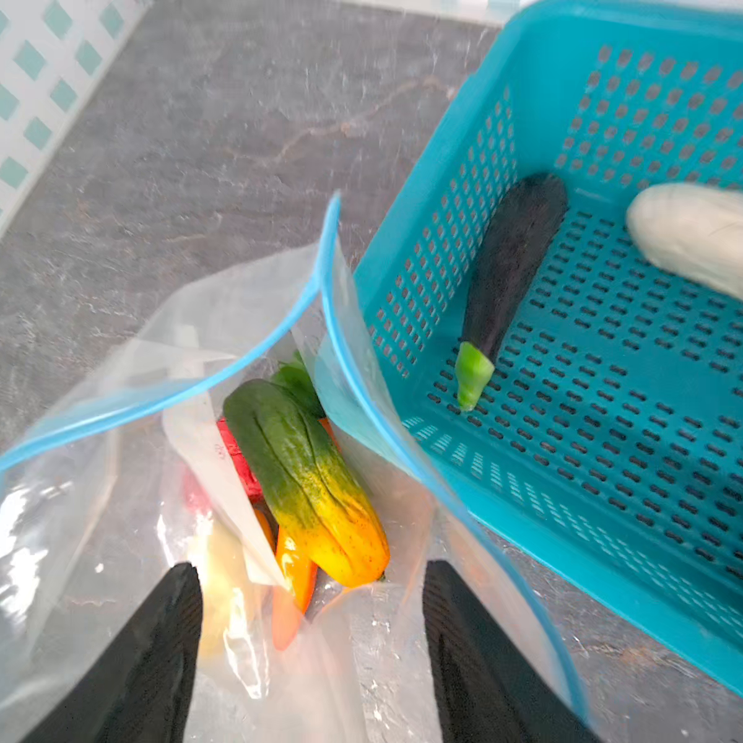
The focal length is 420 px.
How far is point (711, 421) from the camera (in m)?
0.250
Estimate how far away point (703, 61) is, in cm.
21.6
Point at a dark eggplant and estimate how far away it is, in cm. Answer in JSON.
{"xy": [526, 220], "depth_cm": 27.2}
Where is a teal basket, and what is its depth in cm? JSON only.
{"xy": [670, 424], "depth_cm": 25.5}
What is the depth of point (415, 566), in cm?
27.9
